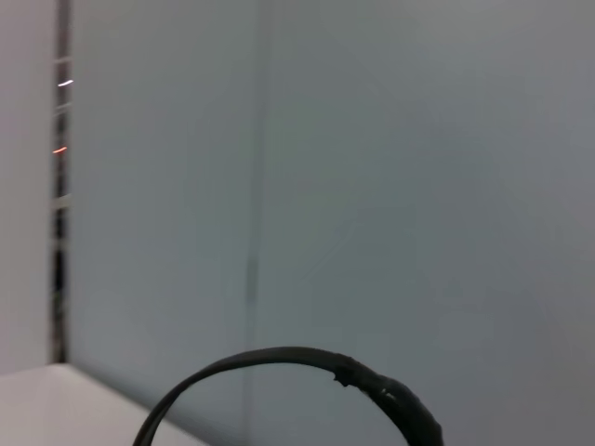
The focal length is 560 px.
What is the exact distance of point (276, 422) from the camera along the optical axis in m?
0.557

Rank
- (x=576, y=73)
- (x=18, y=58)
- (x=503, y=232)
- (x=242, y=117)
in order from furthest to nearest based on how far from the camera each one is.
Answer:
(x=18, y=58)
(x=242, y=117)
(x=503, y=232)
(x=576, y=73)

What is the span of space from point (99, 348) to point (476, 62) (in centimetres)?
63.5

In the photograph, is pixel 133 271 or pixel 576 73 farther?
pixel 133 271

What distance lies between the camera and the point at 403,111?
17.18 inches

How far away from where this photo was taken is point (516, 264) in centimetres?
38.3

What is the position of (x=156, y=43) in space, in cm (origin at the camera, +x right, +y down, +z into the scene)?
(-16.9, -20.9, 65.4)

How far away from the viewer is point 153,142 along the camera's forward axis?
67.2 cm

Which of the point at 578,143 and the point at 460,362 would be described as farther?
the point at 460,362

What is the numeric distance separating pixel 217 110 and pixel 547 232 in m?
0.356

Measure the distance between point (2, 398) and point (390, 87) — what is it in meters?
0.582

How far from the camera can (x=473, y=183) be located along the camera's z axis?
40.0 centimetres

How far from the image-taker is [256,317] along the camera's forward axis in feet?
1.866

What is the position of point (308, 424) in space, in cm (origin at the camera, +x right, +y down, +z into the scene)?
(0.4, 18.7, 52.9)

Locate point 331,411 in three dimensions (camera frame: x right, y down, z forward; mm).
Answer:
(25, 168, 509)

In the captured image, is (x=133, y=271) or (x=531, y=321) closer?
(x=531, y=321)

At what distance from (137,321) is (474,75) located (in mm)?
516

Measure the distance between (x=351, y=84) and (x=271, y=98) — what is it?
96mm

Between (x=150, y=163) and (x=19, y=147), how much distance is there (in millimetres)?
192

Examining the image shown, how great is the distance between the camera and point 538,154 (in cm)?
36.7

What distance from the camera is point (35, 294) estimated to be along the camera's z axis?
78.3 cm

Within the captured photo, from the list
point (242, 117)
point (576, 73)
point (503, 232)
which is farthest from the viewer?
point (242, 117)

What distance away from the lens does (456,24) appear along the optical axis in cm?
40.1
